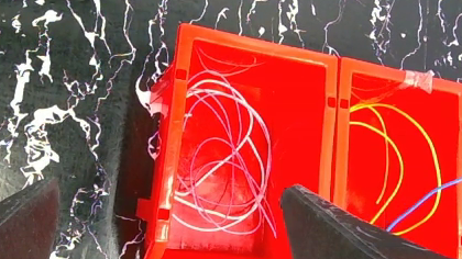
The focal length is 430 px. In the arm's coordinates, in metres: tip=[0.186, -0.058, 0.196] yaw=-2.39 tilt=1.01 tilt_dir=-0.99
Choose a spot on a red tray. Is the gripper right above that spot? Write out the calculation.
Red tray: at (288, 82)
Where the gripper would land: (110, 192)
Error right in the picture ~ 0.134 m
Error up in the picture ~ 0.089 m
Picture right, in the arm's axes = (cos(yaw), sin(yaw)) = (cos(-2.39), sin(-2.39)) = (-0.731, -0.683)
Picture up, in the arm's axes = (-sin(yaw), cos(yaw)) = (0.683, -0.731)
Move = error right * picture right + error up * picture up = 0.134 * (-0.731, -0.683) + 0.089 * (0.683, -0.731) = (-0.037, -0.157) m
Goal = tip + move = (0.186, -0.058) + (-0.037, -0.157) = (0.149, -0.215) m
Distance to move = sqrt((-0.037)**2 + (-0.157)**2) = 0.161 m
Lined up (within 0.02 m)? 0.161 >= 0.02, so no
